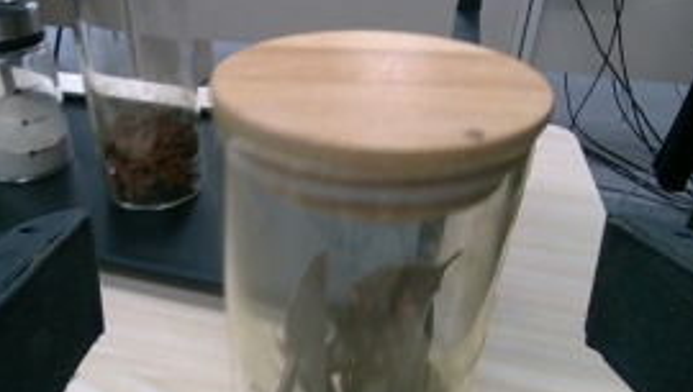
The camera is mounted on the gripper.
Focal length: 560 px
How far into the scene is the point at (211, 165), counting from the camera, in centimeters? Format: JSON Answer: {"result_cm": 38.6}
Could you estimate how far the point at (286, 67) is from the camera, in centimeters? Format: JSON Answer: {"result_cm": 11.7}
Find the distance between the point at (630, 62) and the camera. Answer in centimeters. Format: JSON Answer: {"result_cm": 151.8}
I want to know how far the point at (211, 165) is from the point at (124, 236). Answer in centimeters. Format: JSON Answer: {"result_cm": 9.5}
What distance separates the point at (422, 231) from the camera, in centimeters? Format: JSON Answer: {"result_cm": 9.7}
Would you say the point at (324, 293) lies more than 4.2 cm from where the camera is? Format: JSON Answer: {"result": true}
